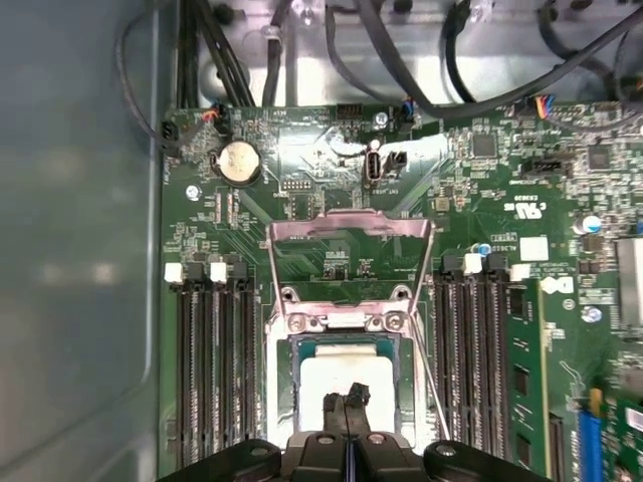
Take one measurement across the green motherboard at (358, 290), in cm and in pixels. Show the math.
Physical span ≈ 22.5 cm
Edges: (162, 288), (620, 294)
Span in the image = √((620 − 162)² + (294 − 288)²) = 458 px
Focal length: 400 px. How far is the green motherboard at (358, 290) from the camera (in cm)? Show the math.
Distance = focal length × physical span / span in the image = 400 × 22.5 / 458 = 19.7 cm
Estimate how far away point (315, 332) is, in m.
0.190
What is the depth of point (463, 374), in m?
0.189
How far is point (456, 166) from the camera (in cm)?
20.0
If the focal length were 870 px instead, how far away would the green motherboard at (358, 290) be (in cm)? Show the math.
Distance = focal length × physical span / span in the image = 870 × 22.5 / 458 = 42.7 cm
